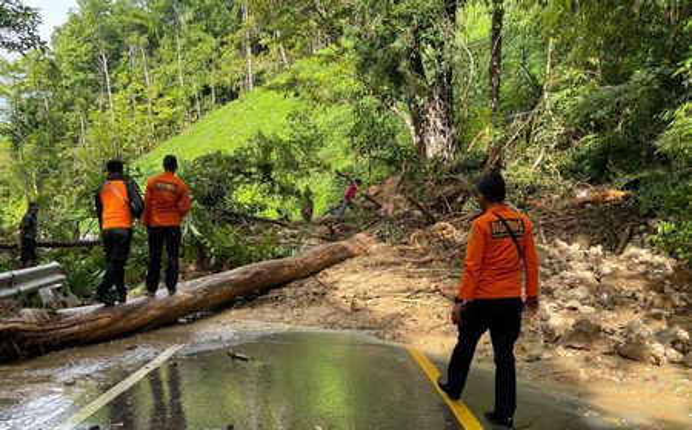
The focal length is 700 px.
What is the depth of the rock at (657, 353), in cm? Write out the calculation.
Opposite edges: (657, 342), (660, 365)
Actual span ≈ 24.3 cm
Span in pixels = √((660 - 657)² + (365 - 342)²) = 23 px
Depth = focal length · actual span / span in pixels = 700 · 24.3 / 23 = 739.6 cm
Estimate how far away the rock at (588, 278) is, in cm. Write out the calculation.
Opposite edges: (576, 272), (598, 284)
Actual span ≈ 36.5 cm
Span in pixels = √((598 - 576)² + (284 - 272)²) = 25 px
Depth = focal length · actual span / span in pixels = 700 · 36.5 / 25 = 1022.0 cm
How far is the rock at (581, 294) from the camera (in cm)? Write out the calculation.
Opposite edges: (567, 294), (592, 294)
Actual span ≈ 32.9 cm
Span in pixels = 592 - 567 = 25 px
Depth = focal length · actual span / span in pixels = 700 · 32.9 / 25 = 921.2 cm
